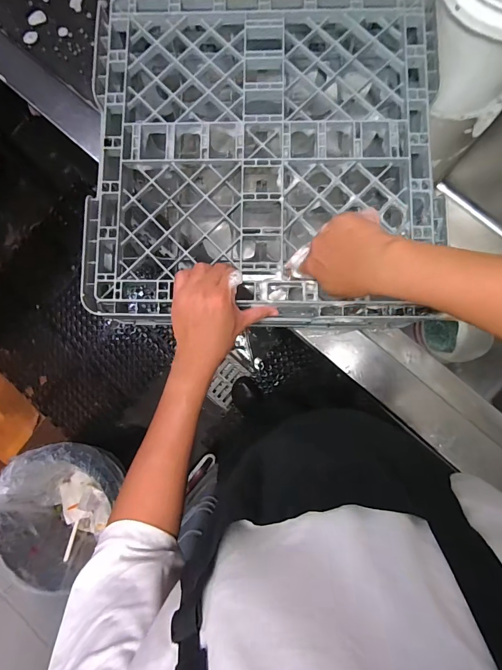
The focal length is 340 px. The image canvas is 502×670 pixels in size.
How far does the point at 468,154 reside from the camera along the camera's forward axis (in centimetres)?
83.9

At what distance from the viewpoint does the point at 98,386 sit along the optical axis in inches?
58.00

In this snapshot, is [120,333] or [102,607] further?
[120,333]

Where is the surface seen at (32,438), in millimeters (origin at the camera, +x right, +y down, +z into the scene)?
(-980, 464, 1455)

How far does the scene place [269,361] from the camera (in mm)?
1444

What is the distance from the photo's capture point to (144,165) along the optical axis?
491 mm

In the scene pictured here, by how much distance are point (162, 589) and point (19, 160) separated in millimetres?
1703

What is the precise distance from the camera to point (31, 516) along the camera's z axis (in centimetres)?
98.7

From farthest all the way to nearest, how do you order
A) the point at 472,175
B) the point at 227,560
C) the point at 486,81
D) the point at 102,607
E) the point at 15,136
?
the point at 15,136, the point at 472,175, the point at 486,81, the point at 102,607, the point at 227,560

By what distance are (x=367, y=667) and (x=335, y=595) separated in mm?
40

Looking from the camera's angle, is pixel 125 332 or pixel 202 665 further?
pixel 125 332

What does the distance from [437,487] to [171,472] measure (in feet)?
0.898

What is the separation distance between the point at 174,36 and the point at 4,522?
119.2 centimetres

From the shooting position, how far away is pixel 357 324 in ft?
1.806

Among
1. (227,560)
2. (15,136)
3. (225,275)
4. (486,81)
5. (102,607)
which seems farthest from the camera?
(15,136)

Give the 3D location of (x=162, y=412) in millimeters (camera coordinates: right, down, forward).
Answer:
(-114, 100, 425)

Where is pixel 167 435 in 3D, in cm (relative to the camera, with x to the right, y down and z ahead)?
(-10.1, 12.1, 40.1)

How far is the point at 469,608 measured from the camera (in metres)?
0.191

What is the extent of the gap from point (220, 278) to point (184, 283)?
0.154ft

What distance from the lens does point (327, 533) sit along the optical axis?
26.8 cm

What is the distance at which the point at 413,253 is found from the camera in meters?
0.329

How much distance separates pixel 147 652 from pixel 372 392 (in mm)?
471
